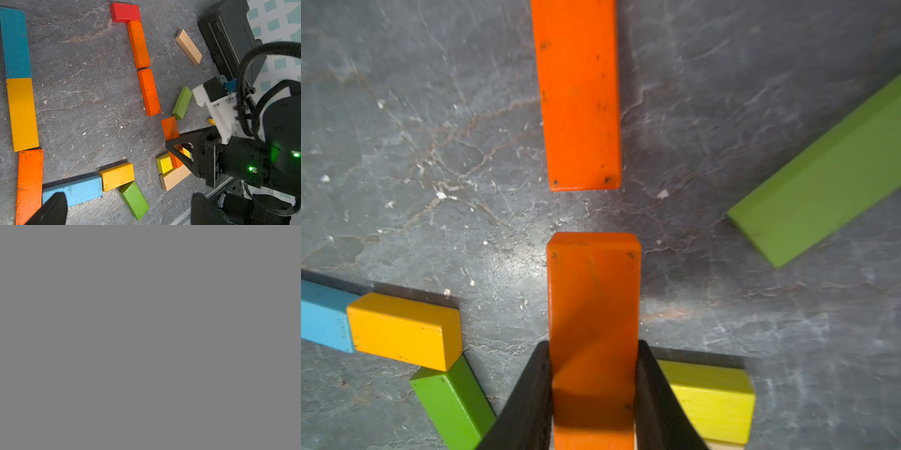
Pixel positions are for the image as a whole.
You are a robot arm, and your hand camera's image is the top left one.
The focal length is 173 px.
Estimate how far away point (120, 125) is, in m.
0.322
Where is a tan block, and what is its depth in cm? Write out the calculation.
Pixel: (188, 47)
Opposite edges: (177, 32), (200, 63)
Size in the image = √((200 − 177)² + (63 − 32)²) = 39 px
Real size ≈ 9.6 cm
Depth = focal length × real size ÷ size in the image = 173 × 9.6 ÷ 39 = 42.6 cm
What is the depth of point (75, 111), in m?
0.281
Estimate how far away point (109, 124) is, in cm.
31.0
